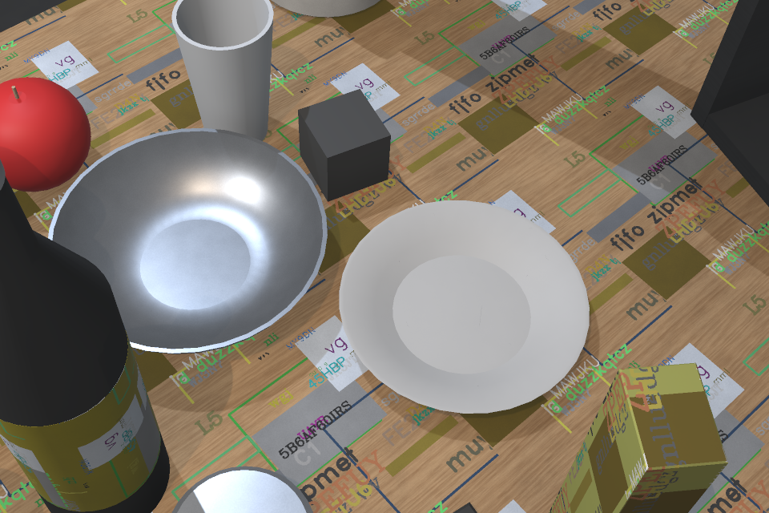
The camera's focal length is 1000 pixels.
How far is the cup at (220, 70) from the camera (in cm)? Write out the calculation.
True span ≈ 5.7 cm
Edges: (187, 70), (270, 70)
Span in the image = 270 − 187 = 83 px
Depth = focal length × true span ÷ span in the image = 1000 × 5.7 ÷ 83 = 68.7 cm
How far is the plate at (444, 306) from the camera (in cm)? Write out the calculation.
True span ≈ 16.6 cm
Edges: (340, 306), (589, 306)
Span in the image = 589 − 340 = 249 px
Depth = focal length × true span ÷ span in the image = 1000 × 16.6 ÷ 249 = 66.7 cm
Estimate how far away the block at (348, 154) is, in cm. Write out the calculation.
True span ≈ 6.9 cm
Edges: (328, 99), (361, 188)
Span in the image = √((361 − 328)² + (188 − 99)²) = 95 px
Depth = focal length × true span ÷ span in the image = 1000 × 6.9 ÷ 95 = 72.6 cm
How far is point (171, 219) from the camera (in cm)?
71.5
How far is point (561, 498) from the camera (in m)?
0.559
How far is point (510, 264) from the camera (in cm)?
70.1
